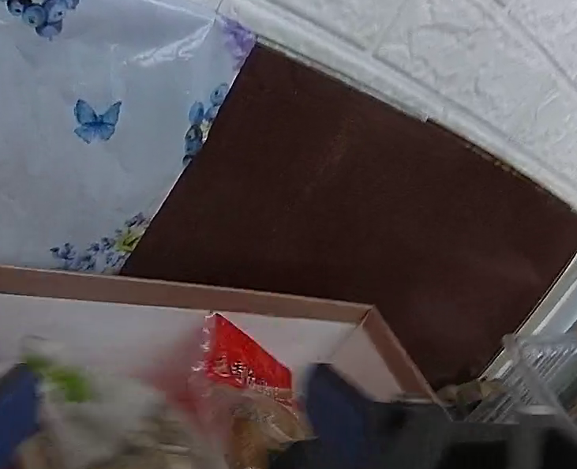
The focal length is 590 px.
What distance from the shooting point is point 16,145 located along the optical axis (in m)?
0.197

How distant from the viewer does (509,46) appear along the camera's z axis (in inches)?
15.02

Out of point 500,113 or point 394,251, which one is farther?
point 500,113

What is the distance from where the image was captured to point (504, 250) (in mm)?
470

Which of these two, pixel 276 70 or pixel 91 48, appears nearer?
pixel 91 48

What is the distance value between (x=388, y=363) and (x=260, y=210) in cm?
13.4

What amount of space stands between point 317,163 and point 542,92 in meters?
0.261

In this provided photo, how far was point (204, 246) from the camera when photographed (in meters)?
0.284

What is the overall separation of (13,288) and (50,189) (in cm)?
4.5

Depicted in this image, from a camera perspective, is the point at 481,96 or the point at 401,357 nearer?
the point at 401,357

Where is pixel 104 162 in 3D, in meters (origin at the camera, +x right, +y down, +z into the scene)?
(-0.072, -0.029, 0.223)

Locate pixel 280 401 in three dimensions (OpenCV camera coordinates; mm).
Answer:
(-2, 85, 294)

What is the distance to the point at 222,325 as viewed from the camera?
29.4 centimetres

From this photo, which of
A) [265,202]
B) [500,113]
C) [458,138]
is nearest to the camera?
[265,202]

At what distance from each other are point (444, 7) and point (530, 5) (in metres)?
0.093

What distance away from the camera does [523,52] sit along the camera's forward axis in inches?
15.55

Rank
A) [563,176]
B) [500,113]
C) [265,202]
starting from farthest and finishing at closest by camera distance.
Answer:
[563,176] > [500,113] > [265,202]

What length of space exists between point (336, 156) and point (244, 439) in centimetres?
14.6

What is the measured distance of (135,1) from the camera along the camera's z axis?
0.191m

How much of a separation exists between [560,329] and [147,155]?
0.754 metres

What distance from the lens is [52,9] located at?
0.571ft

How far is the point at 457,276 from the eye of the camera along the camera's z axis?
449mm

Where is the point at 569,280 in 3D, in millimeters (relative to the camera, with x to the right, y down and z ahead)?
(404, 64, 768)
